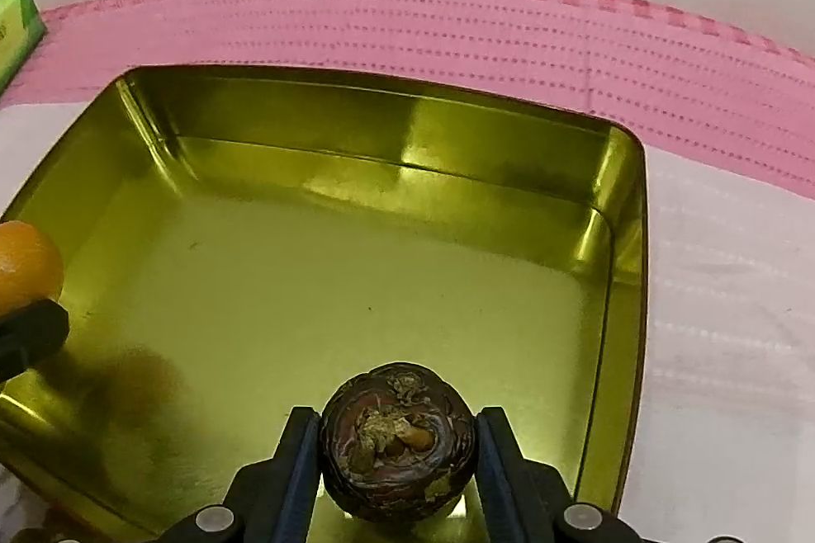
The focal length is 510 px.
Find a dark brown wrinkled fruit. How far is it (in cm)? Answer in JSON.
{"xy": [396, 429], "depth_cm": 10.7}
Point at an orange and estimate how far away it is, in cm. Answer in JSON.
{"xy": [16, 265], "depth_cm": 12.9}
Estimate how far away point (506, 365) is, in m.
0.173
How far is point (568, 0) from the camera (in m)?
0.292
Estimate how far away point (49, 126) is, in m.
0.275
